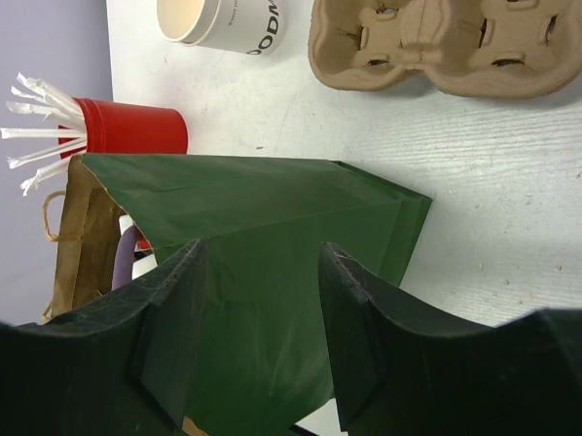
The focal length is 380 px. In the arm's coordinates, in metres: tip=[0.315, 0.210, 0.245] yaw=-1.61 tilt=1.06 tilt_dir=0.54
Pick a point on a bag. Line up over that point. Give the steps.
Bag: at (265, 212)
Spot straight below the gripper: (463, 213)
Offset right in the picture ≈ -0.042 m
Offset up in the picture ≈ 0.009 m
Picture right, in the arm's axes = (cos(yaw), sin(yaw)) = (cos(-1.61), sin(-1.61)) = (-0.039, -0.999)
Picture up, in the arm's axes = (-sin(yaw), cos(yaw)) = (0.999, -0.039)
Move = offset right × picture right + offset up × picture up = -0.042 × (-0.039, -0.999) + 0.009 × (0.999, -0.039) = (0.011, 0.042) m
New position = tip + move = (0.315, 0.210) + (0.011, 0.042) = (0.326, 0.252) m
Length of the move = √(0.011² + 0.042²) = 0.043 m
Lined up to begin with (within 0.02 m)? 0.043 ≥ 0.02, so no
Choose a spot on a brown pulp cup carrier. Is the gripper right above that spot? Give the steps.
Brown pulp cup carrier: at (490, 32)
Spot straight below the gripper: (463, 213)
Offset right in the picture ≈ 0.021 m
Offset up in the picture ≈ 0.142 m
Picture right, in the arm's axes = (cos(yaw), sin(yaw)) = (cos(-1.61), sin(-1.61)) = (-0.039, -0.999)
Picture up, in the arm's axes = (-sin(yaw), cos(yaw)) = (0.999, -0.039)
Move = offset right × picture right + offset up × picture up = 0.021 × (-0.039, -0.999) + 0.142 × (0.999, -0.039) = (0.141, -0.027) m
New position = tip + move = (0.315, 0.210) + (0.141, -0.027) = (0.456, 0.183) m
Length of the move = √(0.141² + (-0.027)²) = 0.144 m
Lined up (within 0.02 m)? 0.144 ≥ 0.02, so no
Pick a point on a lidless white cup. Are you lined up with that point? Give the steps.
Lidless white cup: at (208, 8)
Spot straight below the gripper: (463, 213)
Offset right in the picture ≈ -0.189 m
Offset up in the picture ≈ 0.188 m
Picture right, in the arm's axes = (cos(yaw), sin(yaw)) = (cos(-1.61), sin(-1.61)) = (-0.039, -0.999)
Picture up, in the arm's axes = (-sin(yaw), cos(yaw)) = (0.999, -0.039)
Move = offset right × picture right + offset up × picture up = -0.189 × (-0.039, -0.999) + 0.188 × (0.999, -0.039) = (0.195, 0.181) m
New position = tip + move = (0.315, 0.210) + (0.195, 0.181) = (0.510, 0.391) m
Length of the move = √(0.195² + 0.181²) = 0.266 m
Lined up (within 0.02 m)? 0.266 ≥ 0.02, so no
